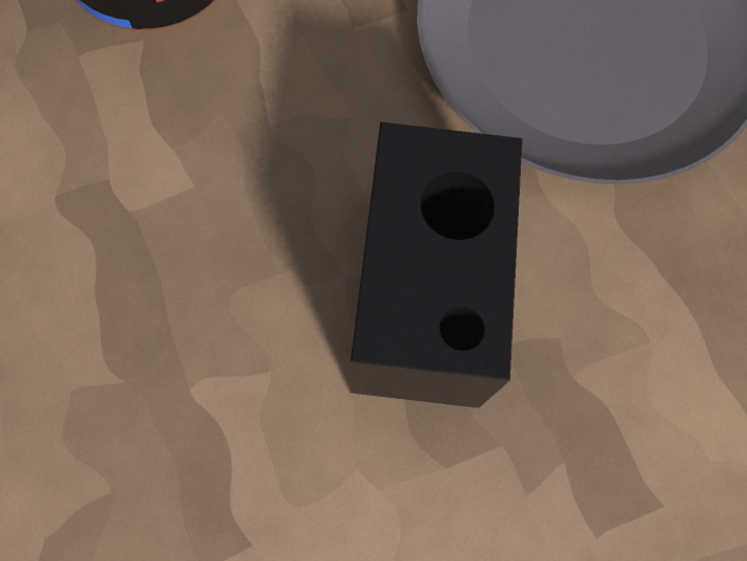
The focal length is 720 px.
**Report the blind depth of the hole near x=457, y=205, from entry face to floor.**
42 mm

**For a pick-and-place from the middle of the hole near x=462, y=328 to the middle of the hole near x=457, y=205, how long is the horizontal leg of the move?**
41 mm

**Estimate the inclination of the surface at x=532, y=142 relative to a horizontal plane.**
18 deg

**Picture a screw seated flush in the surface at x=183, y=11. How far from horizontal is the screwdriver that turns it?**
0 deg

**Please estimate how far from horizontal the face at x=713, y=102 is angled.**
18 deg

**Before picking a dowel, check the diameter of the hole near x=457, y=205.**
24 mm

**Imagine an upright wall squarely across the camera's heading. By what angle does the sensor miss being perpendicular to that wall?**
19 deg

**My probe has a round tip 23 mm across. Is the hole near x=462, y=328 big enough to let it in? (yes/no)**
no

